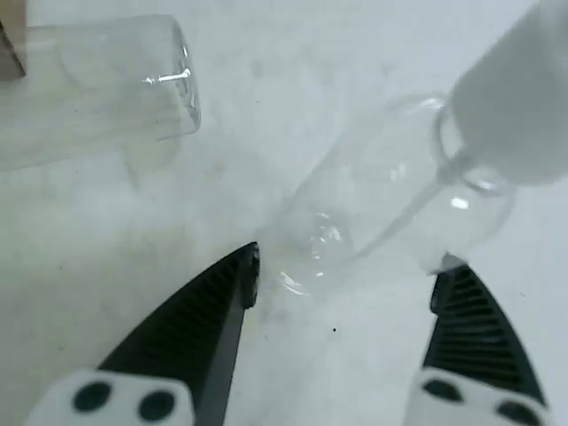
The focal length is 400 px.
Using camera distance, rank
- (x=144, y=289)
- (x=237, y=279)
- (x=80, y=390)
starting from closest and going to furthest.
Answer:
(x=80, y=390)
(x=237, y=279)
(x=144, y=289)

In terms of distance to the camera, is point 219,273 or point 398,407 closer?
point 219,273

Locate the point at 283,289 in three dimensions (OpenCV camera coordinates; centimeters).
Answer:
(-0.4, 3.5, 18.3)

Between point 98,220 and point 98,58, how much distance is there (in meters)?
0.08

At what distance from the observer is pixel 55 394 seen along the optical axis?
0.229 ft

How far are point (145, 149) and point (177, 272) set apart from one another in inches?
2.40

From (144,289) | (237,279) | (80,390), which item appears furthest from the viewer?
(144,289)

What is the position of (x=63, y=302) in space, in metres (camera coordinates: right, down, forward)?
(-0.089, 0.034, 0.156)

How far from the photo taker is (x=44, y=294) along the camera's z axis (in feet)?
0.51

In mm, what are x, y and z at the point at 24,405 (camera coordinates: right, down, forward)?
(-96, 69, 142)

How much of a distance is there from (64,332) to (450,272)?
14.0 centimetres

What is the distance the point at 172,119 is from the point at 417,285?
148mm

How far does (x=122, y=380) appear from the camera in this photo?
0.07 metres

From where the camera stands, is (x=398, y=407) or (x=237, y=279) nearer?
(x=237, y=279)

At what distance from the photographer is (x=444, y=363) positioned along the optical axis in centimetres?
8.7

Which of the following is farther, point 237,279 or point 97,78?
point 97,78

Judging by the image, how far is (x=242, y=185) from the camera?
19.5 cm

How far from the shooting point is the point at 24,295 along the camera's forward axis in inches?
6.10

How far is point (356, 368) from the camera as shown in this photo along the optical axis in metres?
0.18

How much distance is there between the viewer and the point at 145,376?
78 mm

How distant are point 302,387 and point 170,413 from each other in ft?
0.36

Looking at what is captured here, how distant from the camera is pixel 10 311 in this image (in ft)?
0.50

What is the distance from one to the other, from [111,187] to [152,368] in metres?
0.12
